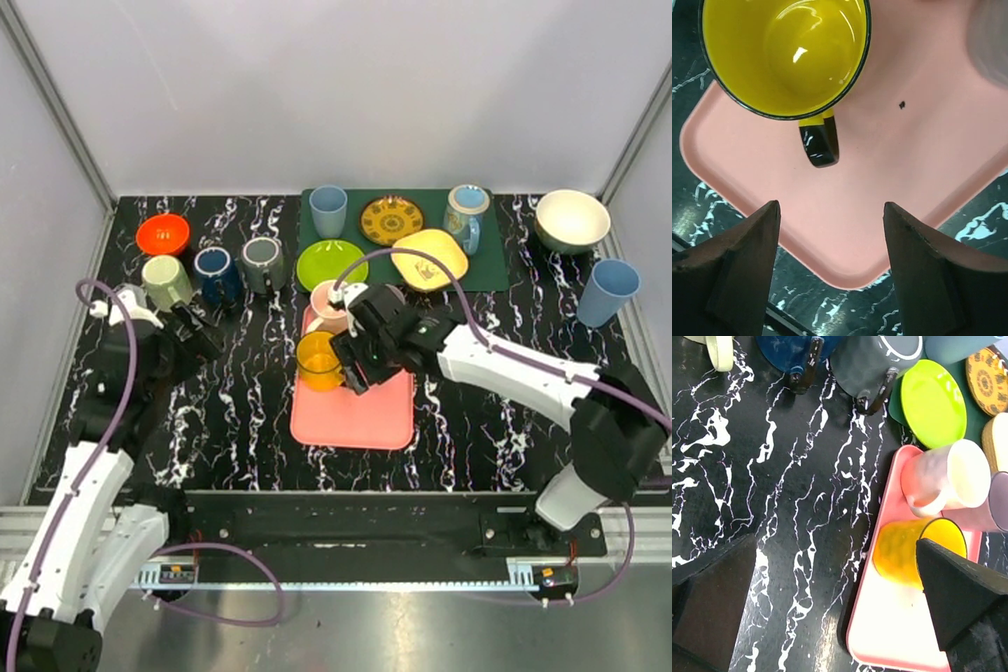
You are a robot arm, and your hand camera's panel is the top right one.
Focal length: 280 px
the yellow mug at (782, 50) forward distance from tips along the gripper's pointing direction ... 12.5 centimeters.
